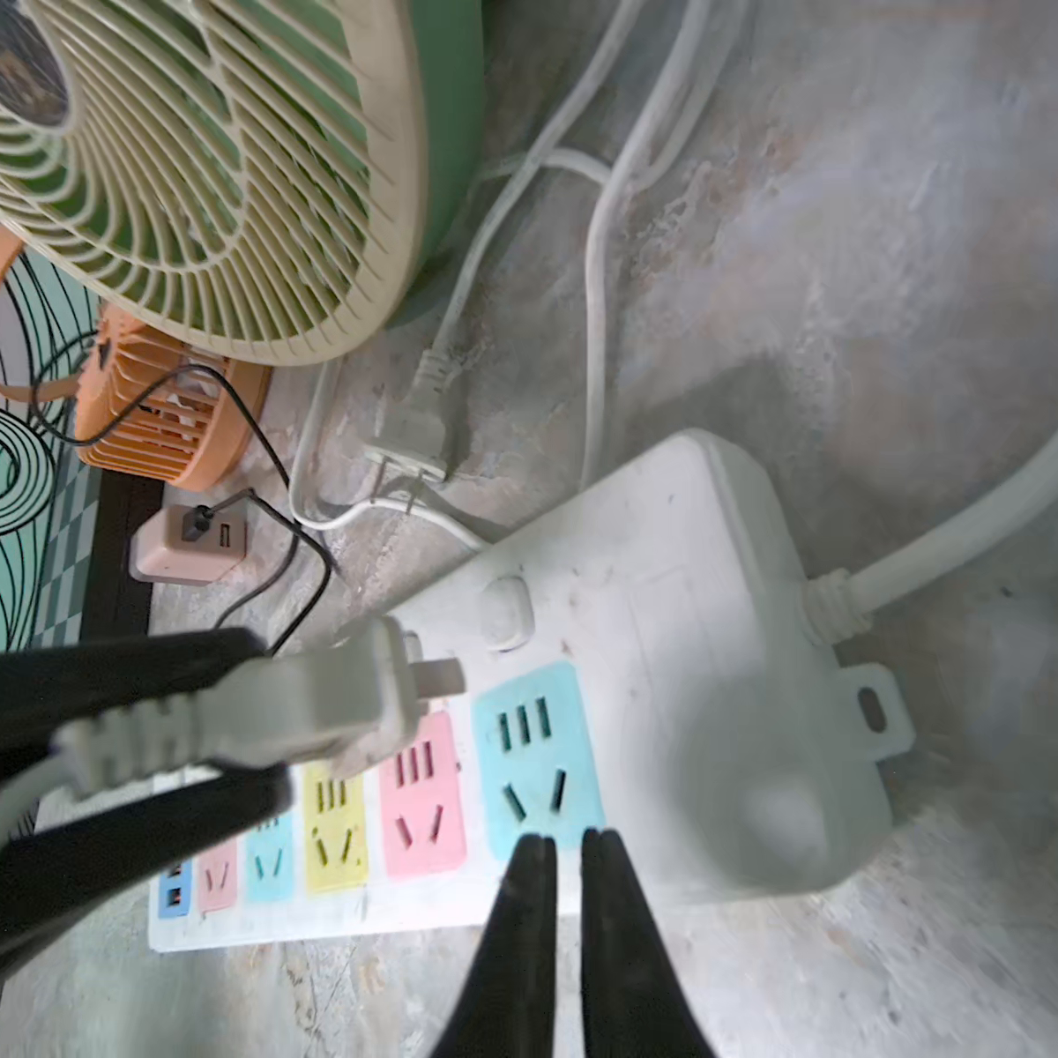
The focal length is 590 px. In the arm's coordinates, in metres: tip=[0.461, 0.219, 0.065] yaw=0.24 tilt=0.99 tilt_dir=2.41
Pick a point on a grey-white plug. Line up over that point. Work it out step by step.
Grey-white plug: pixel (325, 699)
Where the gripper would land: (648, 838)
Gap right in the picture ≈ -0.020 m
Gap up in the picture ≈ 0.022 m
Picture right, in the arm's axes = (cos(yaw), sin(yaw)) = (cos(0.24), sin(0.24)) = (0.971, 0.238)
Picture up, in the arm's axes = (-sin(yaw), cos(yaw)) = (-0.238, 0.971)
Move = gap right · picture right + gap up · picture up = -0.020 · (0.971, 0.238) + 0.022 · (-0.238, 0.971) = (-0.025, 0.017) m
New position = tip + move = (0.461, 0.219) + (-0.025, 0.017) = (0.436, 0.236) m
Length of the move = √((-0.025)² + 0.017²) = 0.030 m
Lined up before moving (within 0.02 m)? 0.030 ≥ 0.02, so no
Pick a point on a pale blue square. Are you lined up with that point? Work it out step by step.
Pale blue square: pixel (523, 760)
Where the gripper would land: (648, 838)
Gap right in the picture ≈ -0.032 m
Gap up in the picture ≈ 0.012 m
Picture right, in the arm's axes = (cos(yaw), sin(yaw)) = (cos(0.24), sin(0.24)) = (0.971, 0.238)
Picture up, in the arm's axes = (-sin(yaw), cos(yaw)) = (-0.238, 0.971)
Move = gap right · picture right + gap up · picture up = -0.032 · (0.971, 0.238) + 0.012 · (-0.238, 0.971) = (-0.034, 0.004) m
New position = tip + move = (0.461, 0.219) + (-0.034, 0.004) = (0.427, 0.223) m
Length of the move = √((-0.034)² + 0.004²) = 0.034 m
Lined up (within 0.02 m)? 0.034 ≥ 0.02, so no
